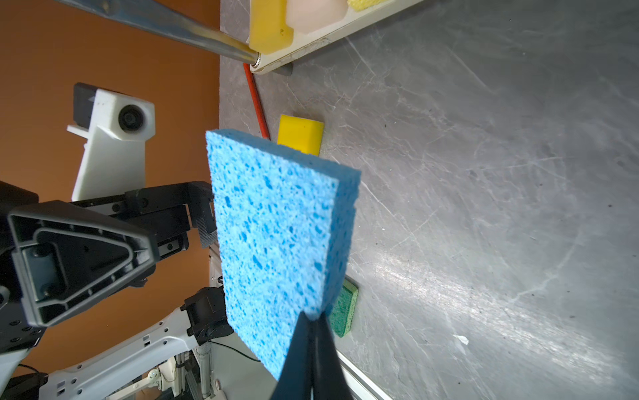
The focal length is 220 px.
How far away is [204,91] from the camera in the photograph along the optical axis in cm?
63.9

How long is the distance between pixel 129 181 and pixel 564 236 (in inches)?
14.29

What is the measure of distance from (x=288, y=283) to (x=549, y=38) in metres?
0.257

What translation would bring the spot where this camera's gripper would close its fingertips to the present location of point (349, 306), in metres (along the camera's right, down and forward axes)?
(0.053, 0.095, 0.217)

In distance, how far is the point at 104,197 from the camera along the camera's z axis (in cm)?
18.2

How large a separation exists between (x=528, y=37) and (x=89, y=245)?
0.350m

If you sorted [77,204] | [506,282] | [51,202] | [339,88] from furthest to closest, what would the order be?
1. [339,88]
2. [506,282]
3. [77,204]
4. [51,202]

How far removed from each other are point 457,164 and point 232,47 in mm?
326

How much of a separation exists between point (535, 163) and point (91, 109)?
34.9cm

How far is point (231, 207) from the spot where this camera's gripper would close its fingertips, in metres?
0.057

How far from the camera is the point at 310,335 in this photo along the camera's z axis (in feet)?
0.254

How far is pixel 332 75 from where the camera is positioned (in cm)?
33.1

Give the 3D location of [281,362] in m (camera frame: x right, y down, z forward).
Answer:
(-0.014, 0.074, 0.105)

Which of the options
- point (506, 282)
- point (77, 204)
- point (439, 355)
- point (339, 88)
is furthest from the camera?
point (339, 88)

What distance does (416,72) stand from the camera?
0.246m

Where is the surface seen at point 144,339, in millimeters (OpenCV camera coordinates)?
(-287, 233, 384)

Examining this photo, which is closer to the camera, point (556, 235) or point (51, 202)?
point (51, 202)

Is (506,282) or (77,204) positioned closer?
(77,204)

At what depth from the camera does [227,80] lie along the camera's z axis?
1.915 ft

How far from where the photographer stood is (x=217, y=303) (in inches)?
17.48

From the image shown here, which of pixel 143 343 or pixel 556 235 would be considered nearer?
pixel 556 235

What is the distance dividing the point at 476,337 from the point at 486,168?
0.506ft

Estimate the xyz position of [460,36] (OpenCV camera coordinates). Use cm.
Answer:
(14.3, -14.1, 21.5)

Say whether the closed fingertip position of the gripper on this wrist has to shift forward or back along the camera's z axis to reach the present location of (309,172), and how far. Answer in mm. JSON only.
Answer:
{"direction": "back", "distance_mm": 26}

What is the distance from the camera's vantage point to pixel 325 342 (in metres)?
0.073

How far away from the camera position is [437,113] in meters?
0.233

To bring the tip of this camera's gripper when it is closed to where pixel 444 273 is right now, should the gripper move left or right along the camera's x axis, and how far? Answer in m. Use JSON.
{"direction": "right", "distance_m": 0.141}
